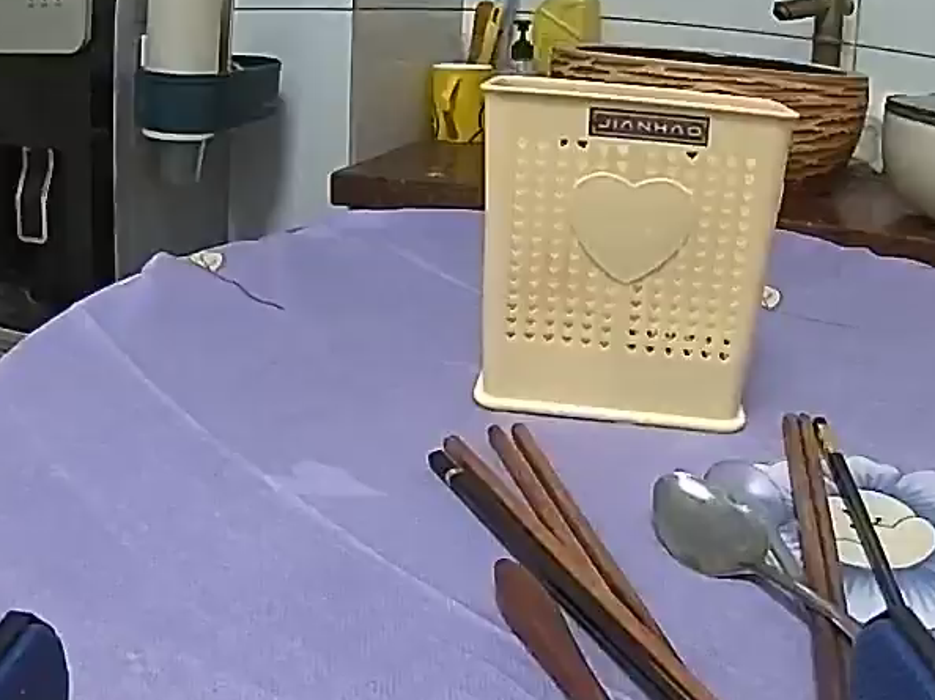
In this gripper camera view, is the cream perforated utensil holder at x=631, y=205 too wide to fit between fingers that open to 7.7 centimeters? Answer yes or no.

yes

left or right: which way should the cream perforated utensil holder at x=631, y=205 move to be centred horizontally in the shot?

left

